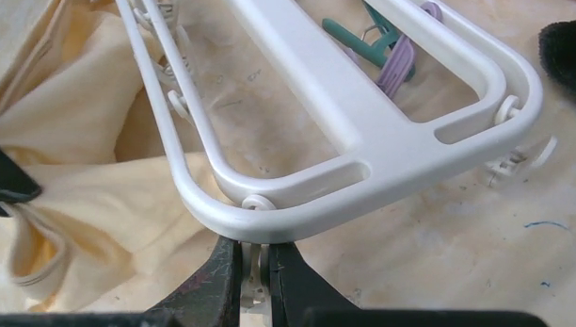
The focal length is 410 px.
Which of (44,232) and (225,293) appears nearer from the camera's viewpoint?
(225,293)

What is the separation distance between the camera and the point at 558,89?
21.4 centimetres

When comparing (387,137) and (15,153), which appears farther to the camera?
(15,153)

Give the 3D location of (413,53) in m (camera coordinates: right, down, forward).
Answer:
(0.070, -0.061, 0.232)

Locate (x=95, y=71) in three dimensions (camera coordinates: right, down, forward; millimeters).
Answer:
(-104, -50, 218)

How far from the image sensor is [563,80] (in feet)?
0.660

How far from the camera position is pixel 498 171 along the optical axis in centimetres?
20.8

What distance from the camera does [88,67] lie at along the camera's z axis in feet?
0.709

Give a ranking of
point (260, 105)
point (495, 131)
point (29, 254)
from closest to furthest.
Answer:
point (495, 131)
point (29, 254)
point (260, 105)

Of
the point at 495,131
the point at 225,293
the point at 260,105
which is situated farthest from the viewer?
the point at 260,105

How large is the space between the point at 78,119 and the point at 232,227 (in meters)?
0.138

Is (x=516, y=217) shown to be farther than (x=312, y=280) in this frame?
Yes

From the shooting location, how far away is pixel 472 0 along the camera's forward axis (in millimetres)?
244

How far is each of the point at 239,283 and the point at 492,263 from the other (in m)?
0.154

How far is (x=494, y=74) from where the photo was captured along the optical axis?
150mm

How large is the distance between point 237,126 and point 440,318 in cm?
23.8

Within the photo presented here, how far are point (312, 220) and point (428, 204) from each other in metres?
0.115

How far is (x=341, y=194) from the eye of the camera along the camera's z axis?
0.125 m

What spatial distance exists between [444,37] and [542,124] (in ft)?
0.282

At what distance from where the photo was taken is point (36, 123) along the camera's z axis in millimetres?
194

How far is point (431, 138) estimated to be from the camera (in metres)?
0.139

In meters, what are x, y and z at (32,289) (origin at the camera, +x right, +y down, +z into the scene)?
(-0.110, 0.054, 0.168)

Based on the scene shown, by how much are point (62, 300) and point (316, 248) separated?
0.418 ft
